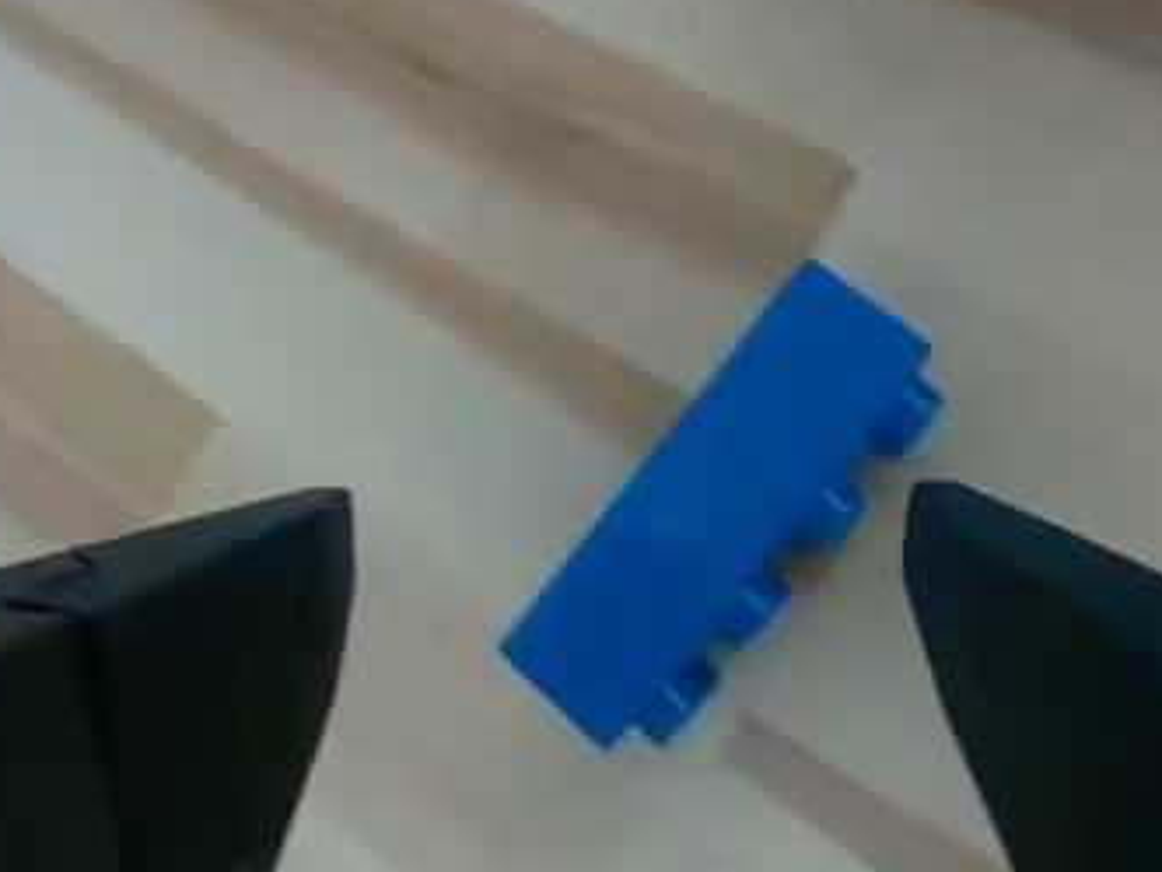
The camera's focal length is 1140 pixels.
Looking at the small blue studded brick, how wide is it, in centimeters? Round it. 2
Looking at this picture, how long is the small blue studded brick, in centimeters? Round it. 7
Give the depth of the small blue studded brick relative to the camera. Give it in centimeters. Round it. 15
